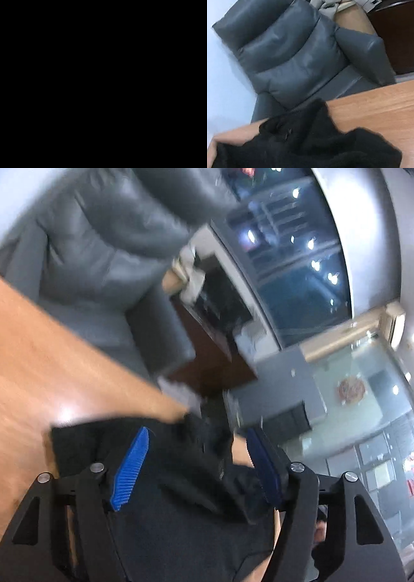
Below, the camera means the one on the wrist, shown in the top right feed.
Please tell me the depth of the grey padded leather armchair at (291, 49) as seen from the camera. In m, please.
approximately 1.009 metres
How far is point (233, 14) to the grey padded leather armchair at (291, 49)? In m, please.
approximately 0.423 metres
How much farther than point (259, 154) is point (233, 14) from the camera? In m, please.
approximately 0.588 metres
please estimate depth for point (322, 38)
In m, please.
approximately 0.967 metres
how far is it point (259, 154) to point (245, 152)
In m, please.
approximately 0.041 metres
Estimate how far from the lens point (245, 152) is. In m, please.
approximately 0.319 metres
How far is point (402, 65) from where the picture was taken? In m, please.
approximately 1.112 metres
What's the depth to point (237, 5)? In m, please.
approximately 0.890 metres
